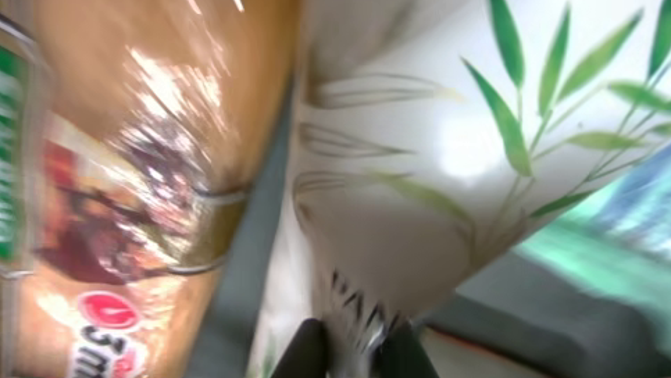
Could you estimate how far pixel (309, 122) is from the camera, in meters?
About 0.124 meters.
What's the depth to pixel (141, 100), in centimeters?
About 10.4 centimeters.
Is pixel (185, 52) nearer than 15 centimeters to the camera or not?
Yes.
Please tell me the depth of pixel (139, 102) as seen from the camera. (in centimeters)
About 10.4 centimeters.
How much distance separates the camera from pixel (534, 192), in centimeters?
About 12.3 centimeters.
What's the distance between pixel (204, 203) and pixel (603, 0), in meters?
About 0.110 meters.
